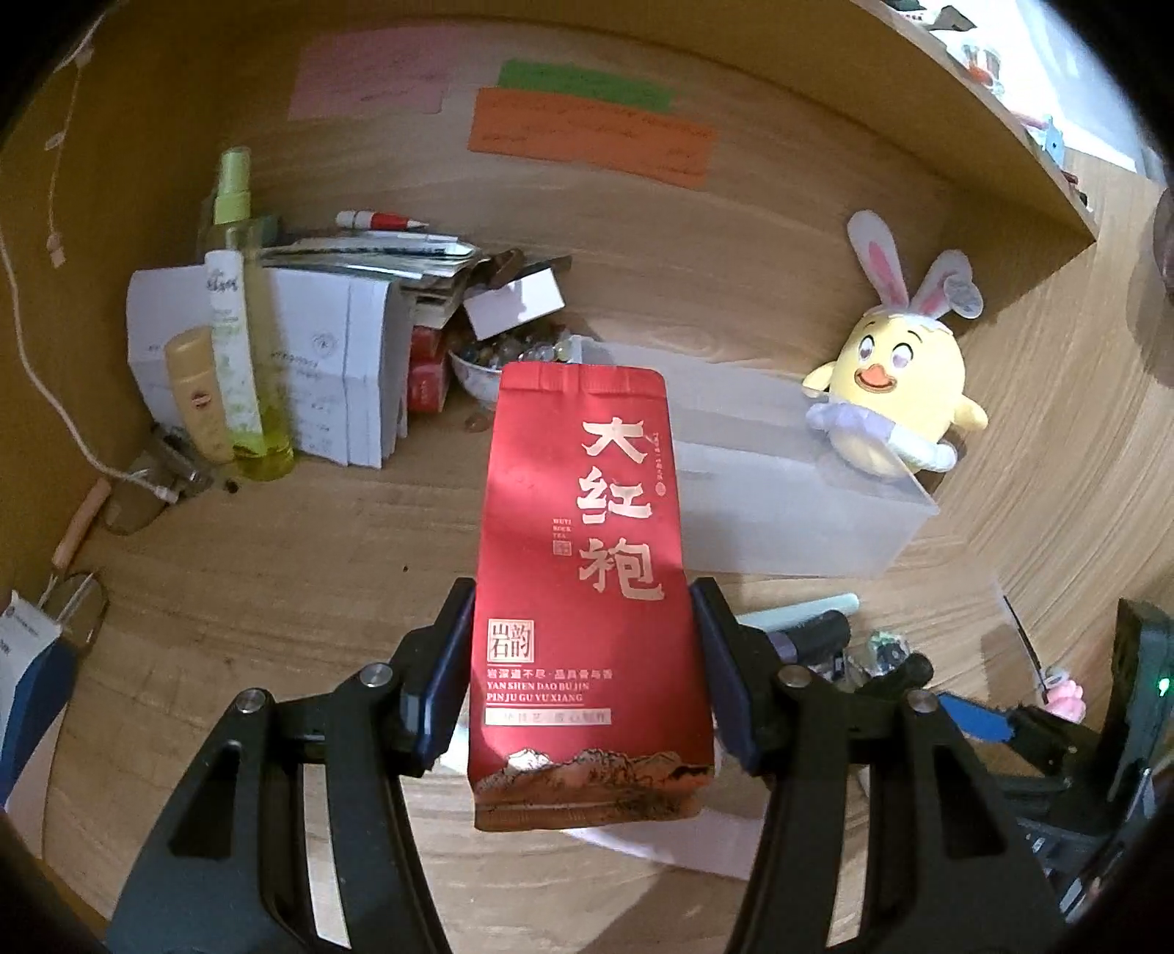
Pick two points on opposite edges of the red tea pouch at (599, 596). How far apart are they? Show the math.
Real size ≈ 5.1 cm
Opposite edges: (476, 596), (689, 596)
Size in pixels = 689 − 476 = 213 px
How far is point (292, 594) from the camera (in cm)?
19.9
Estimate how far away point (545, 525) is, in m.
0.114
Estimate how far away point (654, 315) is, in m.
0.418
